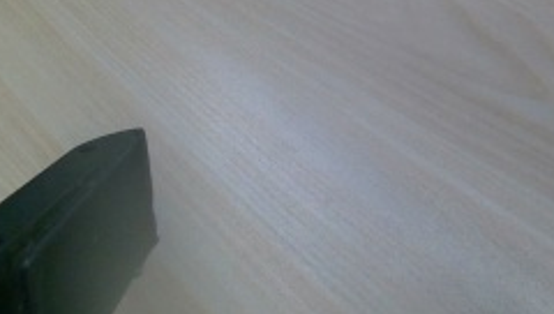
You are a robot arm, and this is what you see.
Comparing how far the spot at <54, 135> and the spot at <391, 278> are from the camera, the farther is the spot at <54, 135>.
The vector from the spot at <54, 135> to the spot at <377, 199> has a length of 5.0 inches.
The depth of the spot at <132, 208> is 3.6 inches.
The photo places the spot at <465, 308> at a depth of 5.7 inches.
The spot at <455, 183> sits 6.4 inches from the camera.
